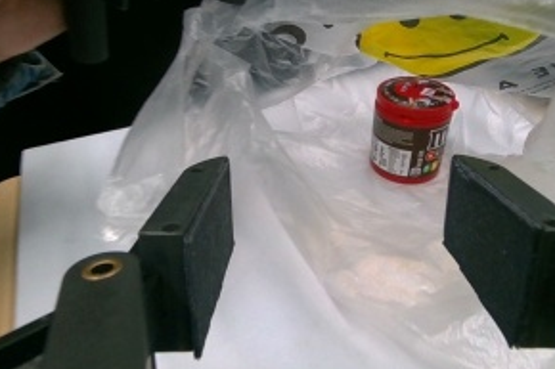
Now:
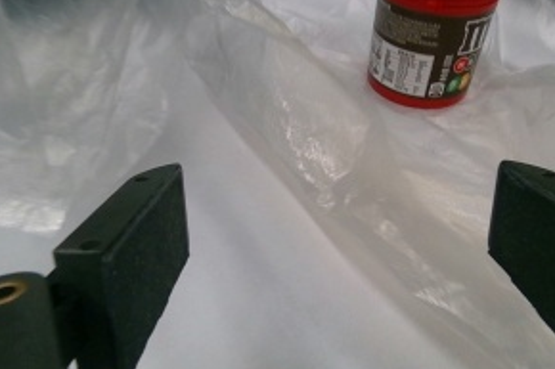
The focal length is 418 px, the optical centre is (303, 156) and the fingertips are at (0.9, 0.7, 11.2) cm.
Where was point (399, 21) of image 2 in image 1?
[387, 129]
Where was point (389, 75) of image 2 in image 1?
[383, 162]
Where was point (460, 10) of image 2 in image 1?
[425, 124]
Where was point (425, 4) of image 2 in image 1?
[403, 121]
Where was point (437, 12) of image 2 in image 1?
[410, 125]
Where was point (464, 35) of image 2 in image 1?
[429, 138]
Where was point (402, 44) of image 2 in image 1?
[390, 143]
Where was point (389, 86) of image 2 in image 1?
[384, 169]
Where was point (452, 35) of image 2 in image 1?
[422, 138]
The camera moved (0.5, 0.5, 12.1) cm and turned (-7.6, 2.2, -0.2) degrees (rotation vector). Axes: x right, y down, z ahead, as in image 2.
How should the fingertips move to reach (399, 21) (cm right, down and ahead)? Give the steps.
In image 1: (387, 129)
Lens distortion: small
Without the rotation = (387, 129) rotated by (7.6, -2.2, 0.2) degrees = (372, 73)
Disparity in y = 73 − 21 = 52 px
Pixels from centre = 73 − 156 = -83 px
Depth = (focal length × move down − pixels from centre × move ahead) ÷ disparity = (418 × 0.5 − (-83) × 12.1) ÷ 52 = (209 − (-1004.3)) ÷ 52 = 1213.3 ÷ 52 = 23.3 cm
Right of the camera = (x − centre x) × depth ÷ focal length = (399 − 303) × 23.3 ÷ 418 = 5.4 cm
Down from the camera = (y − centre y) × depth ÷ focal length = (21 − 156) × 23.3 ÷ 418 = -7.5 cm
Offset = (right, down, depth) − fingertips = (5.4, -7.5, 23.3) − (0.9, 0.7, 11.2) = (4.5, -8.2, 12.1) cm
Would closing now pinch that exact spot? no
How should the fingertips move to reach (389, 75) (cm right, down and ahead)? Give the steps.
In image 1: (383, 162)
Lens distortion: small
Without the rotation = (383, 162) rotated by (7.6, -2.2, 0.2) degrees = (367, 107)
Disparity in y = 107 − 75 = 32 px
Pixels from centre = 107 − 156 = -49 px
Depth = (focal length × move down − pixels from centre × move ahead) ÷ disparity = (418 × 0.5 − (-49) × 12.1) ÷ 32 = (209 − (-592.9)) ÷ 32 = 801.9 ÷ 32 = 25.1 cm
Right of the camera = (x − centre x) × depth ÷ focal length = (389 − 303) × 25.1 ÷ 418 = 5.2 cm
Down from the camera = (y − centre y) × depth ÷ focal length = (75 − 156) × 25.1 ÷ 418 = -4.9 cm
Offset = (right, down, depth) − fingertips = (5.2, -4.9, 25.1) − (0.9, 0.7, 11.2) = (4.3, -5.6, 13.9) cm
Would closing now pinch that exact spot? no
